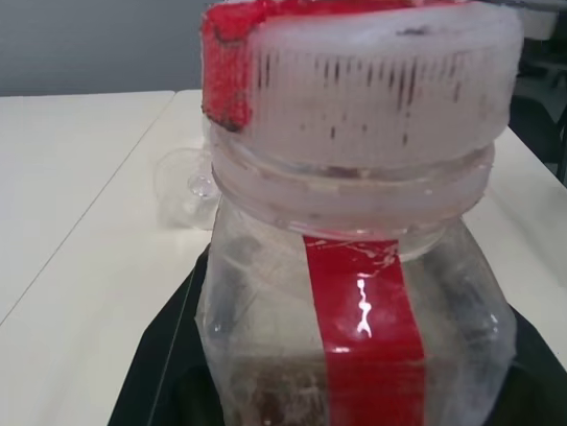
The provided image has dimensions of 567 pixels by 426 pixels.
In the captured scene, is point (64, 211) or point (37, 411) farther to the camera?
point (64, 211)

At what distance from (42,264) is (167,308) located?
11.32 inches

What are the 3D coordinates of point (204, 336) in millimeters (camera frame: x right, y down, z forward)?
(-12, 19, 64)

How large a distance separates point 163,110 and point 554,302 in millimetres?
497

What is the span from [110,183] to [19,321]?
16.8cm

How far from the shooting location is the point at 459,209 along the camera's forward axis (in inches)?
2.54

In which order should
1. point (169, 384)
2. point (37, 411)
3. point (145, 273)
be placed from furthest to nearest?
point (145, 273) > point (37, 411) > point (169, 384)

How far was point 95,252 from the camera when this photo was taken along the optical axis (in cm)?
31.9

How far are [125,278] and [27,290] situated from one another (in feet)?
0.22

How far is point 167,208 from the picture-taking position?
360mm

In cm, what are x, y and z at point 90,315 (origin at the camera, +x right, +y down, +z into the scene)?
(-12.5, 6.7, 26.7)

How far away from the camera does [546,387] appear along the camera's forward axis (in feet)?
0.20

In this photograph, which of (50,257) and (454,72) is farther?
(50,257)

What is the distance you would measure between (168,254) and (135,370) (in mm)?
259

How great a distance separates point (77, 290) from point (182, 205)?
0.11 m

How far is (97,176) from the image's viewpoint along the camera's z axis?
0.41 m

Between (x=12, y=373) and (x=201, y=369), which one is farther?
(x=12, y=373)

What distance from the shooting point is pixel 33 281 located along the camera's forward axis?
0.29 m

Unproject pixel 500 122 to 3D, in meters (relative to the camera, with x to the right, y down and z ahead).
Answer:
(0.036, -0.015, 0.067)

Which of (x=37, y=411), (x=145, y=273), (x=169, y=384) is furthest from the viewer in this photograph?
(x=145, y=273)

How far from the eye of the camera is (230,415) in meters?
0.06

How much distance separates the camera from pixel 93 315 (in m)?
0.27

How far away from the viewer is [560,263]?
11.49 inches
